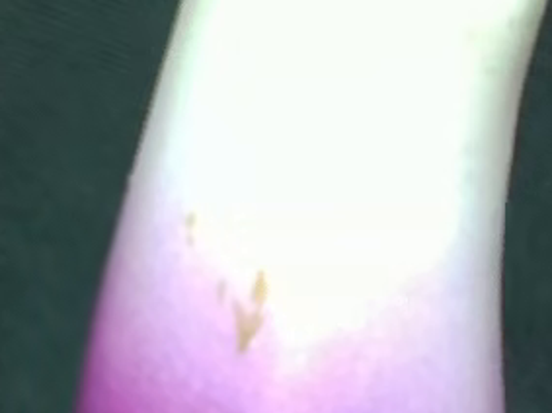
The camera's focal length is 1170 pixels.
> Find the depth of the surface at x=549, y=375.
Its depth is about 30.5 cm.
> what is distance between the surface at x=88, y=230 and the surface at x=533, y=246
They're about 11.4 cm apart.
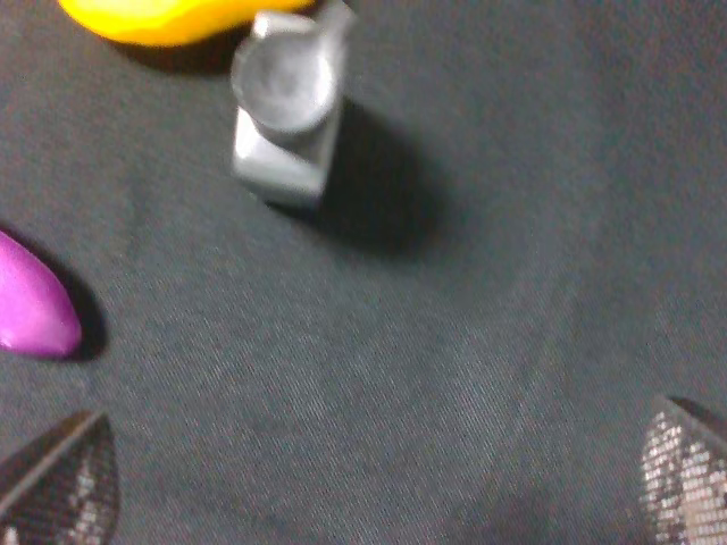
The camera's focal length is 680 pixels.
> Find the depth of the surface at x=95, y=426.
Its depth is about 11.2 cm.
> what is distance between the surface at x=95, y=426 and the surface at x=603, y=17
They're about 34.6 cm apart.
